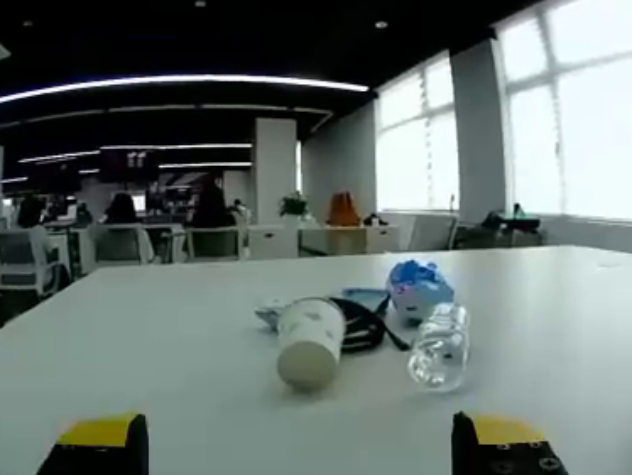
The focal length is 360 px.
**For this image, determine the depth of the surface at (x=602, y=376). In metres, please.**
0.27 m from the camera.

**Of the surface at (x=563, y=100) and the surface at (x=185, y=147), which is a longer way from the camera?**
That's the surface at (x=185, y=147).

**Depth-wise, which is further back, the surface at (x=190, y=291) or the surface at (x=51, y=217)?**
My answer is the surface at (x=51, y=217).

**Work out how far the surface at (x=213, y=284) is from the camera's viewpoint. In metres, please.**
It's about 0.79 m away.

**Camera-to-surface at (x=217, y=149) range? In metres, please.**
Around 5.59 m.

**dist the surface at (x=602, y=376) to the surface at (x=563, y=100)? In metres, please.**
I get 2.70 m.

